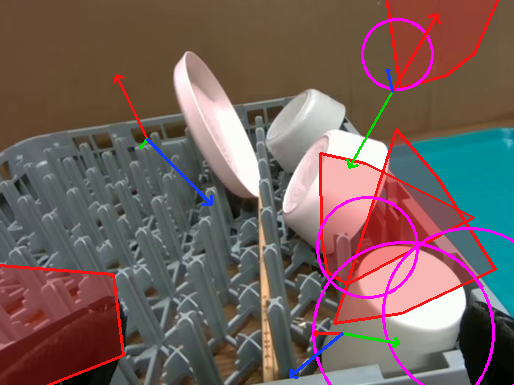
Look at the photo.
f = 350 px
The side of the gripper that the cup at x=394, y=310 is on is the right.
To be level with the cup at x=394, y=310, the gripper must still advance 53 mm.
